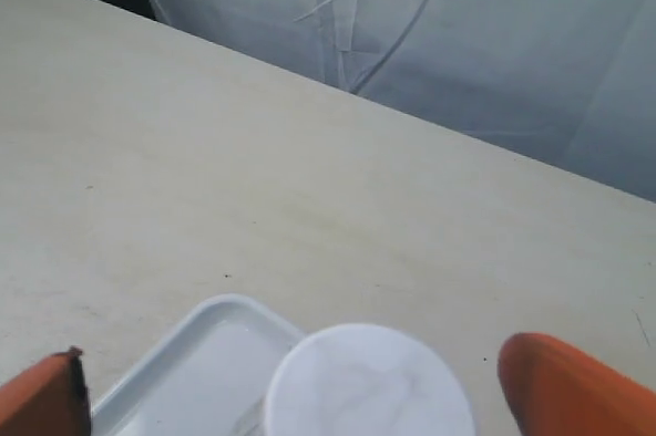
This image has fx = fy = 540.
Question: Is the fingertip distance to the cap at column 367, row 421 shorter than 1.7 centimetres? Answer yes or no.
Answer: no

